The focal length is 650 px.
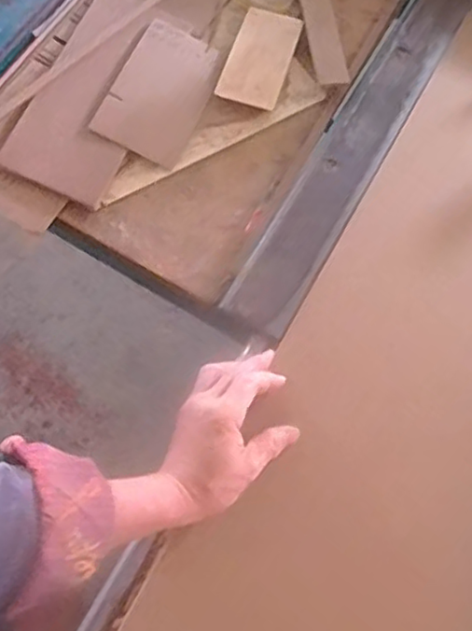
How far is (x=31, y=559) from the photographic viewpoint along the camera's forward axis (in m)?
0.404

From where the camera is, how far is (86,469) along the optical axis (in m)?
0.473

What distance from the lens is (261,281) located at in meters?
0.647

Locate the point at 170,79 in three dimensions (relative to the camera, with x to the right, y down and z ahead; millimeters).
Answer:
(-77, -275, 735)

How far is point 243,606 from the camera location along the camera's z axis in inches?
22.67

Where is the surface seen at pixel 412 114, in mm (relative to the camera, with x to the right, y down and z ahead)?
(199, -227, 727)

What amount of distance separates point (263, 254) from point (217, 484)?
9.39 inches

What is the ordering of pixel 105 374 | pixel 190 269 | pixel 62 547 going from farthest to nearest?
1. pixel 105 374
2. pixel 190 269
3. pixel 62 547

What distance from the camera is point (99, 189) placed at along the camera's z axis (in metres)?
0.693

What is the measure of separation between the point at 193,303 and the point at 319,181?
18.9cm

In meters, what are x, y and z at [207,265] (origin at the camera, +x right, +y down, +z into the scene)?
(-0.031, -0.054, 0.684)

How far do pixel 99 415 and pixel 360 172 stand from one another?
90.4 cm

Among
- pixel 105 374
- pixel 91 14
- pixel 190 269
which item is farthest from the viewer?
pixel 105 374

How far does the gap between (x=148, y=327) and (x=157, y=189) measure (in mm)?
787

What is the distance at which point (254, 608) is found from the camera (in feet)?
1.894

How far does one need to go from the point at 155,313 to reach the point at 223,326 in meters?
0.837

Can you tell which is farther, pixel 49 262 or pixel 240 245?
pixel 49 262

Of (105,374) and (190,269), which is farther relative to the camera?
(105,374)

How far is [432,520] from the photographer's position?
614 millimetres

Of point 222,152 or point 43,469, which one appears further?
point 222,152

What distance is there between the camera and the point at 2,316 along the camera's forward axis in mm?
1449

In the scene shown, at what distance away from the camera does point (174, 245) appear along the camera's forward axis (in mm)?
690

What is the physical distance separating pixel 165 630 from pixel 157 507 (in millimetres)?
127
